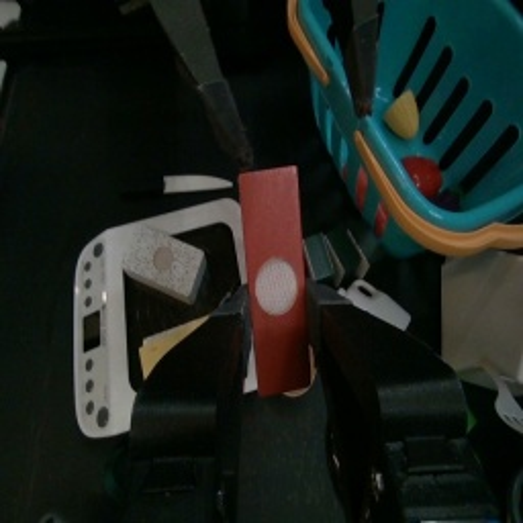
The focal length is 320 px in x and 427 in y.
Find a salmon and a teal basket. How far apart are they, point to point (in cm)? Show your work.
Salmon: at (272, 276), depth ≈ 13.2 cm
Teal basket: at (440, 123), depth ≈ 36.9 cm
Difference across the image ≈ 23.6 cm
Depth difference = 36.9 - 13.2 = 23.7 cm
Distance = √(difference across the image² + depth difference²) = √(23.6² + 23.7²) = 33.4 cm
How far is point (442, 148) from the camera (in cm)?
37.5
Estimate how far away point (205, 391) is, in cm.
7.5
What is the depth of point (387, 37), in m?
0.38
